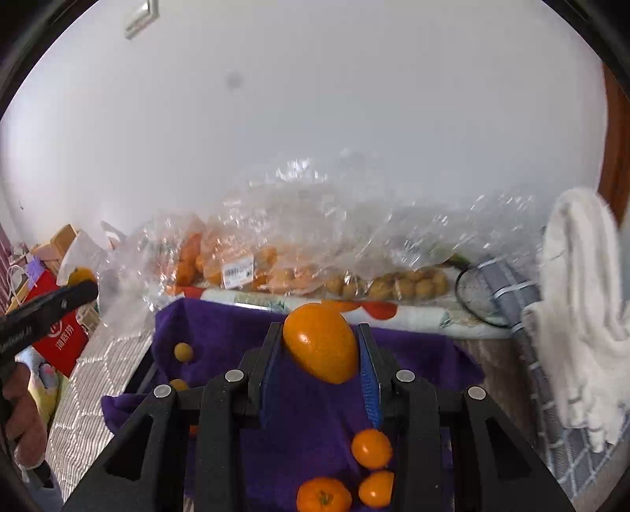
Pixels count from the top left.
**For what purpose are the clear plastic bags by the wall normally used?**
They are normally used for carrying and storing items.

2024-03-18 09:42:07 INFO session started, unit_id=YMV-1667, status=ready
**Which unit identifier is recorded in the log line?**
Unit YMV-1667

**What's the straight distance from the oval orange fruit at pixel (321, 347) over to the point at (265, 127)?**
11.9 in.

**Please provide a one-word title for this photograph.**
Harvest

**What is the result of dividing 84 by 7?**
The result of dividing 84 by 7 is 12.

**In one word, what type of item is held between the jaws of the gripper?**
Fruit

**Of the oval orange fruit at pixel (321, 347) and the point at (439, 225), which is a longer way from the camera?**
The point at (439, 225).

